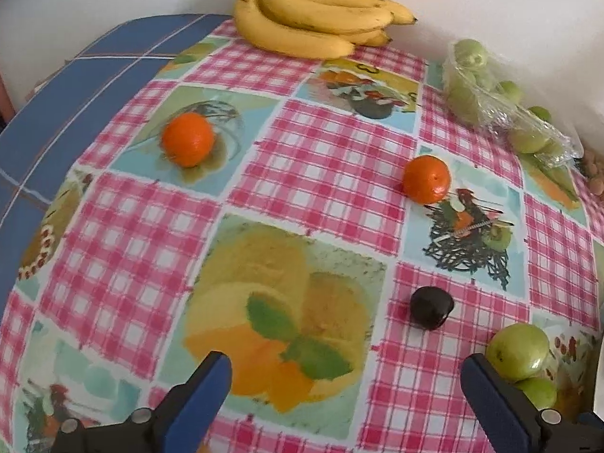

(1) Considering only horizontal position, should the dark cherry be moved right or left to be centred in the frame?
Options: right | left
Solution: left
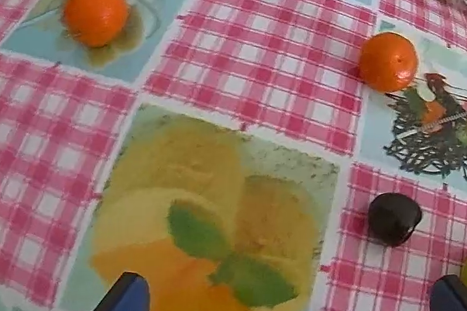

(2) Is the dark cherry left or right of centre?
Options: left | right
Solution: right
